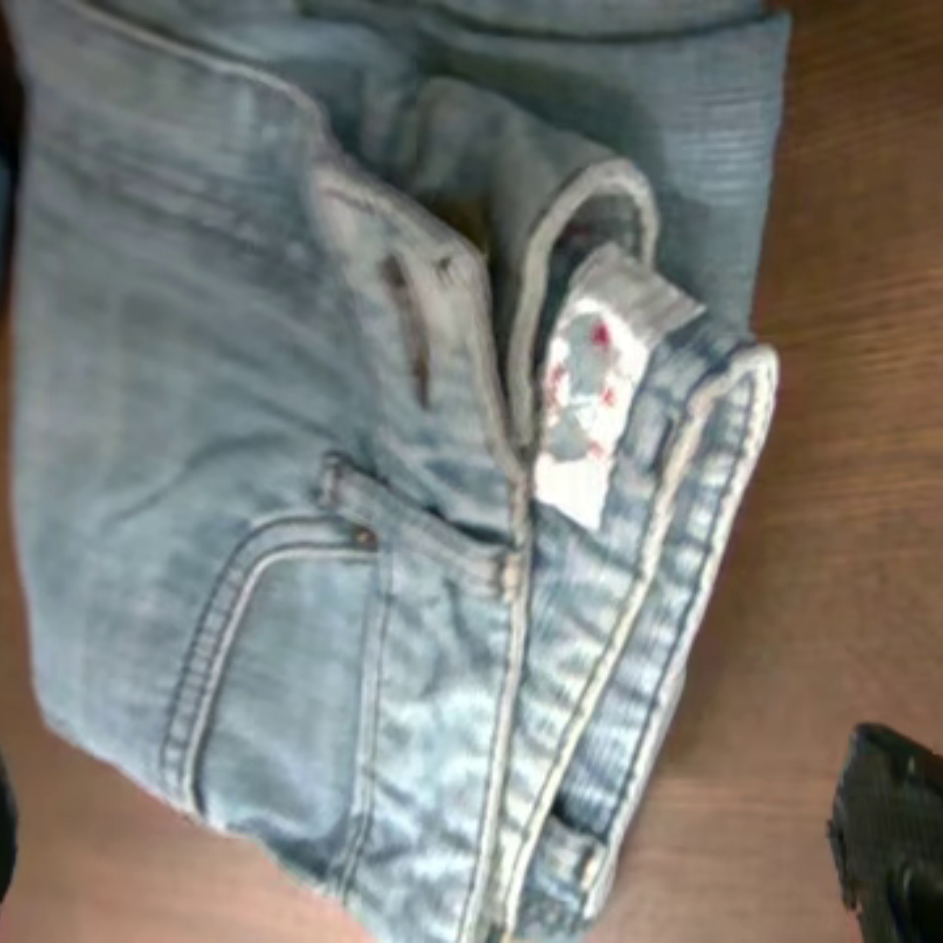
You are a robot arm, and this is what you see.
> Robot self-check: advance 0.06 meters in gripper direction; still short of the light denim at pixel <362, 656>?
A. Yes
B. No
A. Yes
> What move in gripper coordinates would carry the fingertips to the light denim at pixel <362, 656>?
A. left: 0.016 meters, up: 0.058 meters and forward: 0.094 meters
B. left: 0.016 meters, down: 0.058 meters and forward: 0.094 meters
B. left: 0.016 meters, down: 0.058 meters and forward: 0.094 meters
